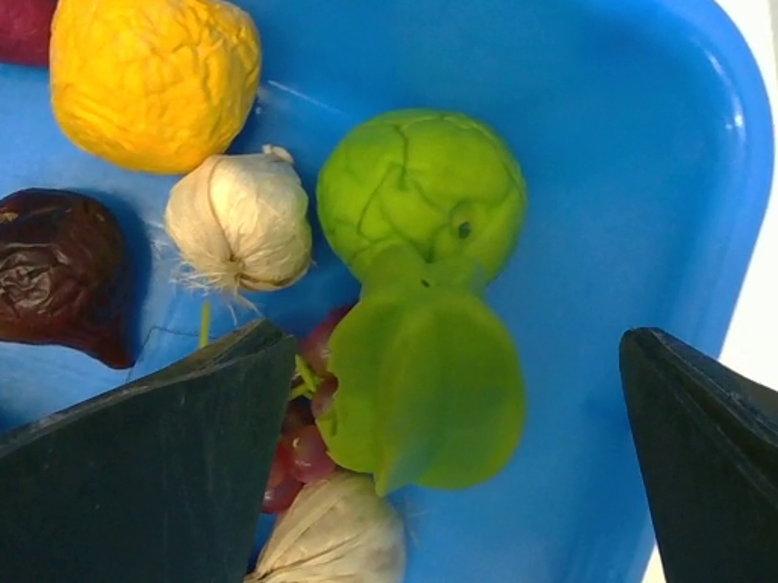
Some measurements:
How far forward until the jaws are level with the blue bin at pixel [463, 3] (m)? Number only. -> 0.07
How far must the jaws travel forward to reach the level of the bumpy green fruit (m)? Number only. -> 0.05
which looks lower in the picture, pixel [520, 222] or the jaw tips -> the jaw tips
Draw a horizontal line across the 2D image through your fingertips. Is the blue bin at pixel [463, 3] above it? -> yes
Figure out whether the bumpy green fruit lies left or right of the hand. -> left
